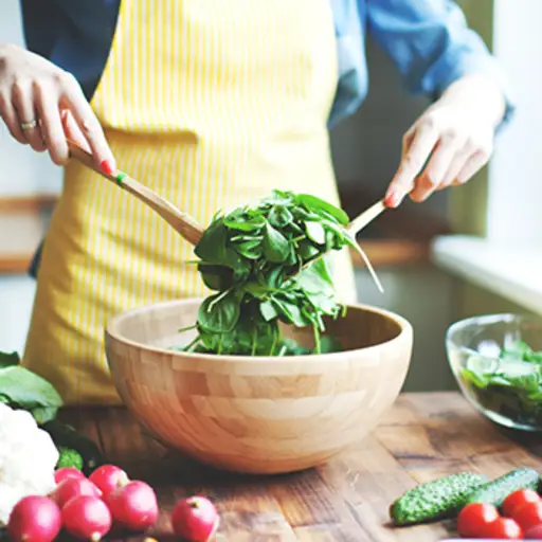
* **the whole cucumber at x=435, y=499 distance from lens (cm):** 118
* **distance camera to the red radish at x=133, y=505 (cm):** 114
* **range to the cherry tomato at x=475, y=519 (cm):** 114
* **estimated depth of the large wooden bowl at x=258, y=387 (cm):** 119
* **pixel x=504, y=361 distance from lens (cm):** 141
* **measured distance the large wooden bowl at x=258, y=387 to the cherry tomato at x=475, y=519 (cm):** 21
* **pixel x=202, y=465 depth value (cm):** 128
